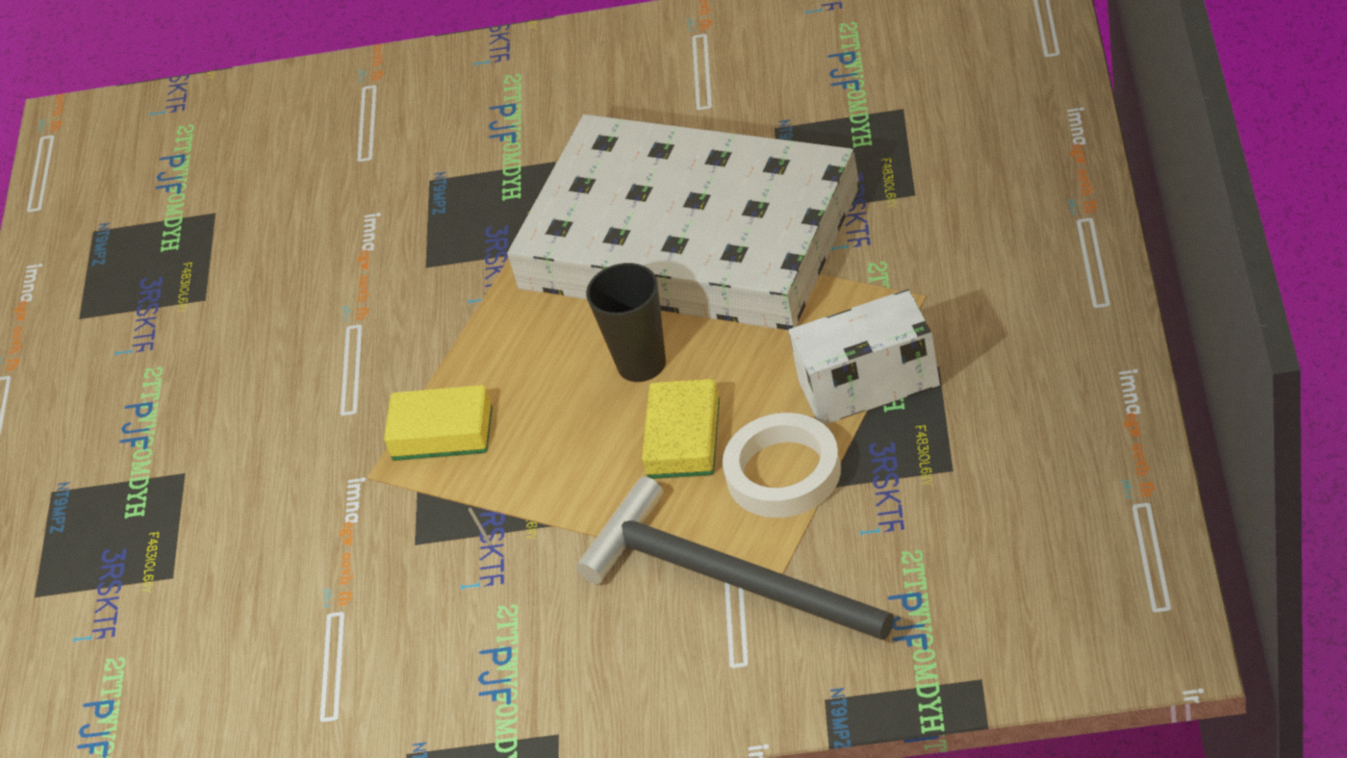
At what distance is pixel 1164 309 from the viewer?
288.1 centimetres

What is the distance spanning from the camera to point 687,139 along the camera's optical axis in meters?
2.79

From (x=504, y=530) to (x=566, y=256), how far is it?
30.8cm

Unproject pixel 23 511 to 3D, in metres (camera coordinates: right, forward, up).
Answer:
(-0.631, 2.670, -0.128)

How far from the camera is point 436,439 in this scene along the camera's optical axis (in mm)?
2601

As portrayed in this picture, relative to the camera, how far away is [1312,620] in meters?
3.32

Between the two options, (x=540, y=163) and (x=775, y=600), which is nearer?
(x=775, y=600)

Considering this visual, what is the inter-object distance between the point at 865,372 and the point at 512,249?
15.94 inches

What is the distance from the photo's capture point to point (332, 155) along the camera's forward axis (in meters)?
2.95

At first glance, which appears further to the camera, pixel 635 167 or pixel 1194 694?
pixel 635 167

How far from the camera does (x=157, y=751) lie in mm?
2441

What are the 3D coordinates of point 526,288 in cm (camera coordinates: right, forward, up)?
(-14.7, 275.2, 9.1)

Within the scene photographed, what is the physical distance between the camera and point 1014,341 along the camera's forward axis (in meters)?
2.60

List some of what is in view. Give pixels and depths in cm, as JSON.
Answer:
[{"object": "box", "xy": [689, 217], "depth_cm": 270.9}]

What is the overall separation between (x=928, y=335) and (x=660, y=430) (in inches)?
10.38

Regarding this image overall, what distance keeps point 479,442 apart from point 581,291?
8.37 inches

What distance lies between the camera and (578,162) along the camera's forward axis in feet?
9.16

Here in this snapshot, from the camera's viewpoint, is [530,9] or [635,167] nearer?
[635,167]
